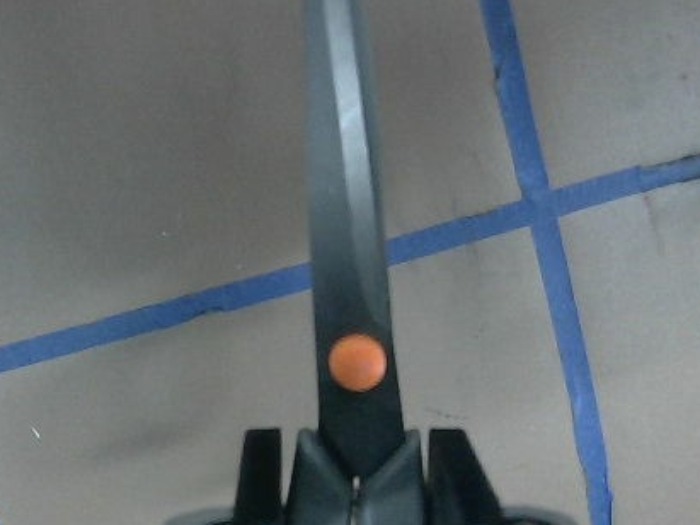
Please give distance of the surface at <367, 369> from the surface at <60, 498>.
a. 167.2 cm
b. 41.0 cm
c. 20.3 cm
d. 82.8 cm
c
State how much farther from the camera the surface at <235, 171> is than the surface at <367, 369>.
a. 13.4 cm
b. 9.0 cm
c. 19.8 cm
a
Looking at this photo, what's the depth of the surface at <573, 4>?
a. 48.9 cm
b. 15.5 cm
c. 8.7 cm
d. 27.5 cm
d
